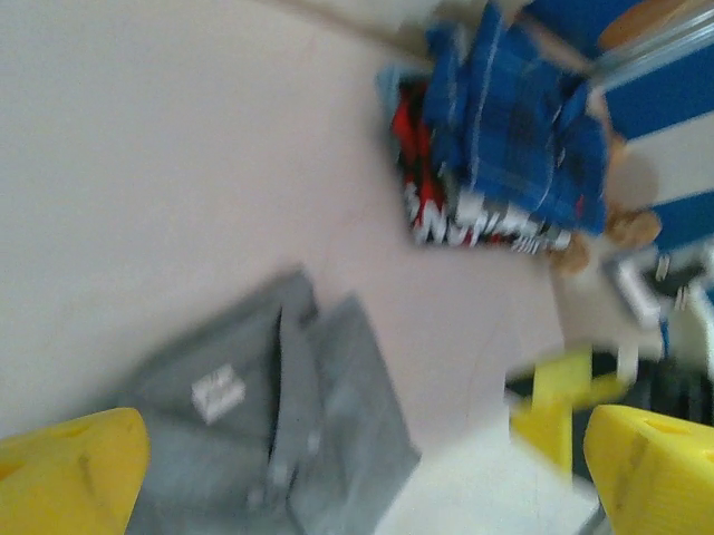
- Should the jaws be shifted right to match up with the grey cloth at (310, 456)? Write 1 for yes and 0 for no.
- 0
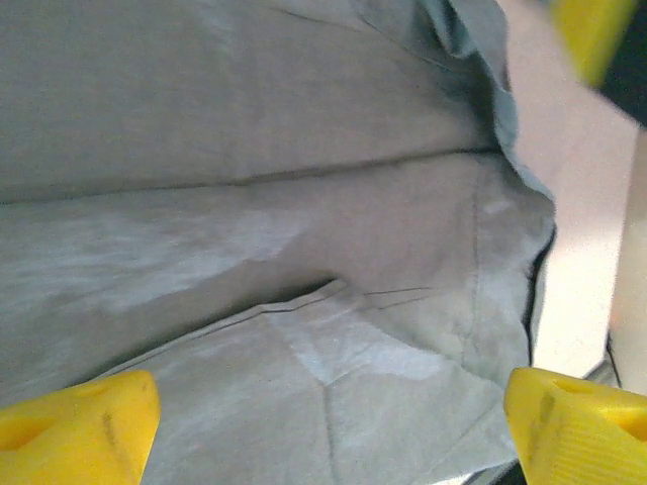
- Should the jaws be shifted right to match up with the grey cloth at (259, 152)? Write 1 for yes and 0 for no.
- 0
